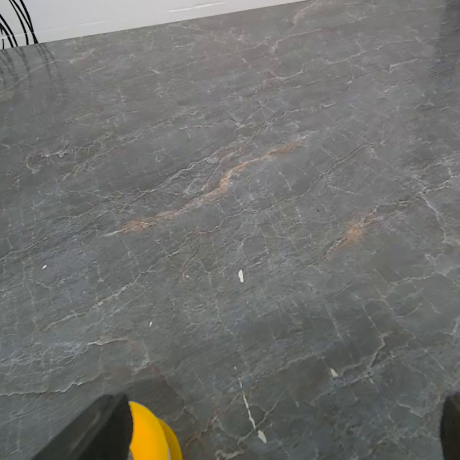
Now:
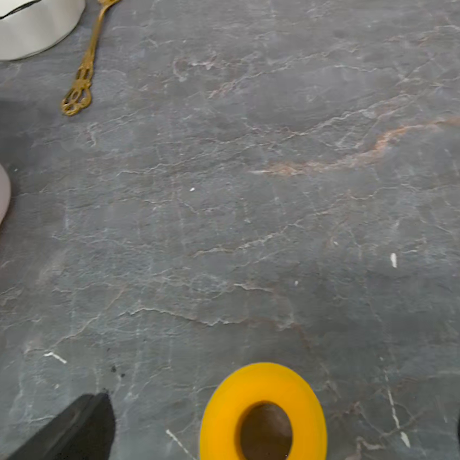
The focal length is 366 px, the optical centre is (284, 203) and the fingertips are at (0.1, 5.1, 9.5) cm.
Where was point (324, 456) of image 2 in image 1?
out of view
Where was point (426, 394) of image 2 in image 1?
[278, 386]
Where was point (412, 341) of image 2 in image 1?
[262, 342]
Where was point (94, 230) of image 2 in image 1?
out of view
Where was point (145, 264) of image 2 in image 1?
out of view
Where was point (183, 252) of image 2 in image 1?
[34, 329]
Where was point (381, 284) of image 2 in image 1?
[231, 300]
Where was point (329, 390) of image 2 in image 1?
[186, 415]
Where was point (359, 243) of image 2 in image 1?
[209, 270]
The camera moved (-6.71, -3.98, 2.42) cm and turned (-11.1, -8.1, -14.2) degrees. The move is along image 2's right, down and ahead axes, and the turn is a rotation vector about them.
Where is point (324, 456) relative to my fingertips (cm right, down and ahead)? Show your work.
Match in image 1: out of view, so can't triangulate
Depth by eye ≈ 16.2 cm
Right of the camera ≈ 1.8 cm
Down from the camera ≈ 10.5 cm
Offset = (right, down, depth) - fingertips = (1.8, 10.5, 16.2) - (0.1, 5.1, 9.5) = (1.7, 5.4, 6.7) cm
Between the fingers? no
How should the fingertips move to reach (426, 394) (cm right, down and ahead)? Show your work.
Match in image 1: (278, 386)
Lens distortion: small
Corrected for the turn = (278, 386) rotated by (11.1, 8.1, 14.2) degrees = (295, 305)
Shift in x = 295 - 426 = -131 px
Pixels from centre = 295 - 284 = 11 px
Depth = (focal length · move right - pixels from centre · move ahead) / shift = (366 · (-6.71) - 11 · 2.42) / (-131) = (-2455.86 - 26.62) / (-131) = -2482.48 / (-131) = 19.0 cm
Right of the camera ≈ 7.4 cm
Down from the camera ≈ 9.3 cm
Offset = (right, down, depth) - fingertips = (7.4, 9.3, 19.0) - (0.1, 5.1, 9.5) = (7.3, 4.2, 9.5) cm
Between the fingers? no
